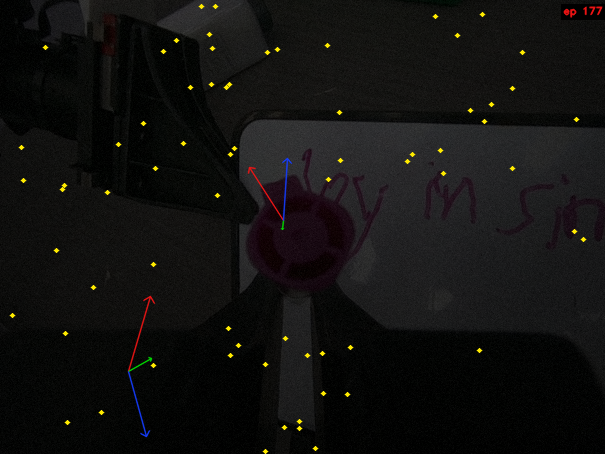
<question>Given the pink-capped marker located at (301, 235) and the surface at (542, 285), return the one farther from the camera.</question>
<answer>The surface at (542, 285).</answer>
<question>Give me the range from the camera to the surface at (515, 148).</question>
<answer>169 mm.</answer>
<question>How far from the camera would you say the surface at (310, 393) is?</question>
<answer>242 mm.</answer>
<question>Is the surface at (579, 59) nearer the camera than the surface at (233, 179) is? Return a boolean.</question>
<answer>False</answer>
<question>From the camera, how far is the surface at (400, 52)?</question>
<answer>376 mm.</answer>
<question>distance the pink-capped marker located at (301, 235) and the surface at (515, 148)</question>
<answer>152 mm.</answer>
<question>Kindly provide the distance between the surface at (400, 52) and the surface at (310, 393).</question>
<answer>331 mm.</answer>
